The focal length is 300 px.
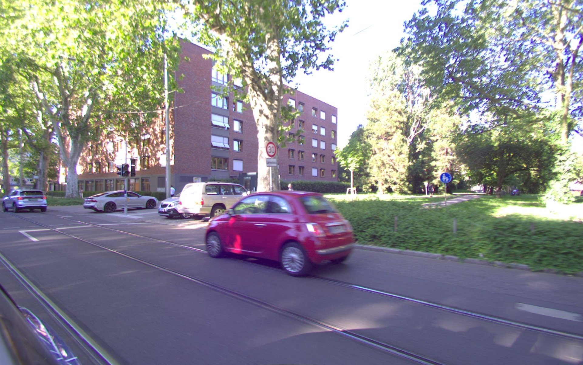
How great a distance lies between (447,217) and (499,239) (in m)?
1.40

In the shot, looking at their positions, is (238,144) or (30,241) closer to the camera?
(30,241)

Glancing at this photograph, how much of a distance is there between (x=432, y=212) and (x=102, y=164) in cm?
5570

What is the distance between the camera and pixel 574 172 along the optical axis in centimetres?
2201

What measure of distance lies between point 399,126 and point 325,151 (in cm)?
2917

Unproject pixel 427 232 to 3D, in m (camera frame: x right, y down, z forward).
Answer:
(3.66, 1.29, 7.88)

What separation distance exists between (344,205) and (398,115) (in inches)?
1501

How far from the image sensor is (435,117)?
153 feet

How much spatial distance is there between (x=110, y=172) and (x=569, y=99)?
5651cm

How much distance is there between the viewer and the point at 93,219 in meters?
15.7

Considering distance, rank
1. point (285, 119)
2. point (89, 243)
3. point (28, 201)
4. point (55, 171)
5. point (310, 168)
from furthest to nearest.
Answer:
point (55, 171) → point (310, 168) → point (28, 201) → point (285, 119) → point (89, 243)

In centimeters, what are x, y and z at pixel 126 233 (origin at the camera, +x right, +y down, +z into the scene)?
(-564, 176, 1064)

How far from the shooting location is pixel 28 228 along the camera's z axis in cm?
1152

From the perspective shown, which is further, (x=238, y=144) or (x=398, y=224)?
(x=238, y=144)

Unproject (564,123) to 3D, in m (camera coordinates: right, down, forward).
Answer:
(19.95, -4.01, 21.80)

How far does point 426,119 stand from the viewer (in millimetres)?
57909

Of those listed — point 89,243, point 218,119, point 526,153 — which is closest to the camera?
point 89,243

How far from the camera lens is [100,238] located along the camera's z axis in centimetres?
919

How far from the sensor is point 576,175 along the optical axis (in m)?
22.2

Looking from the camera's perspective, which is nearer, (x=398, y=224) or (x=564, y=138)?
(x=398, y=224)

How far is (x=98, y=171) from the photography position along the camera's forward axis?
52600mm

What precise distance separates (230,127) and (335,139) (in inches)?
1306

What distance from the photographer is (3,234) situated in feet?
33.4
